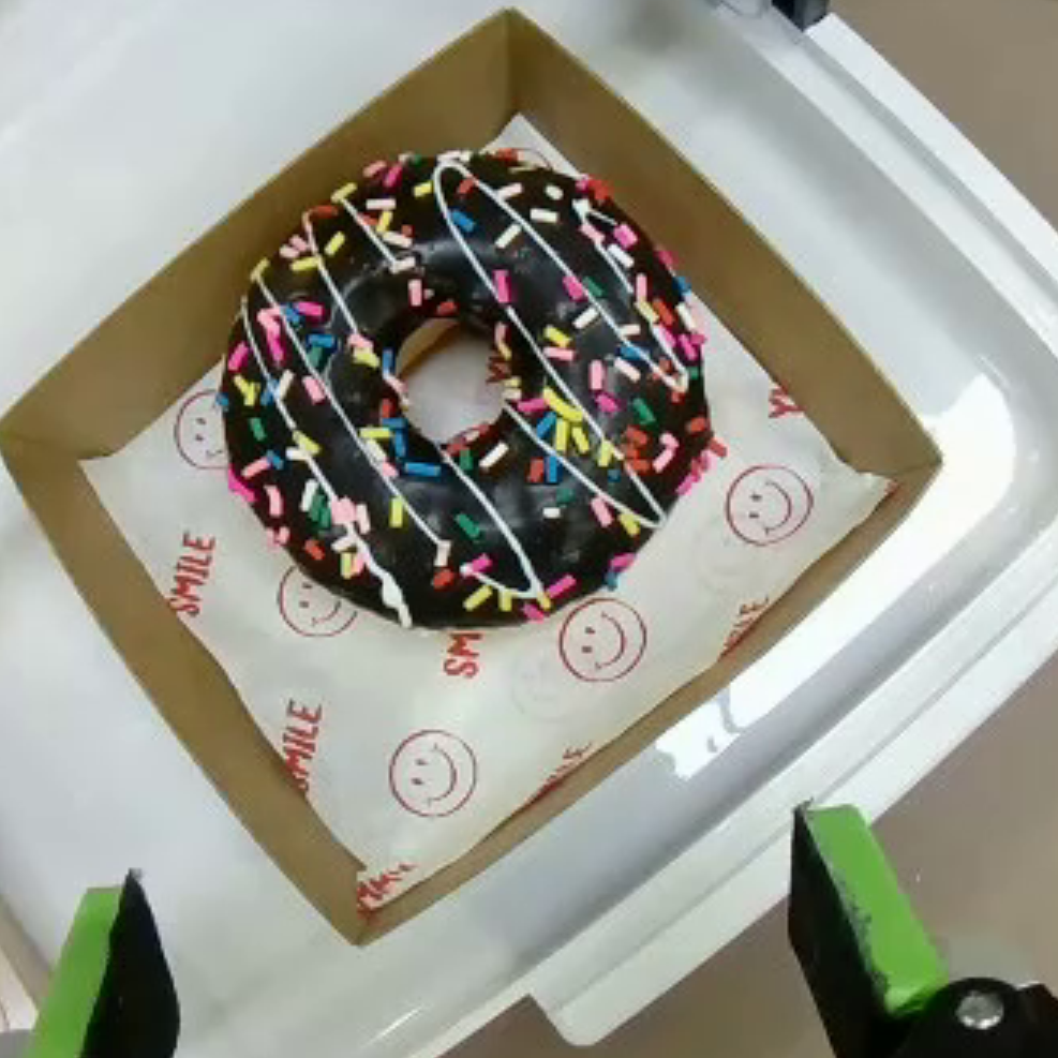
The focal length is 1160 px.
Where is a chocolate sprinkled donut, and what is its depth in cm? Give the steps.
Location: (493, 529)
Edges: (305, 214), (624, 567)
Size in the image = sqrt((624 - 305)^2 + (567 - 214)^2) = 476 px
Physical size: about 9.1 cm
Depth = focal length * physical size / size in the image = 1160 * 9.1 / 476 = 22.2 cm
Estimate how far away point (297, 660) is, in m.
0.243
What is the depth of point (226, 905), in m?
0.242
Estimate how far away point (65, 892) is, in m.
0.248
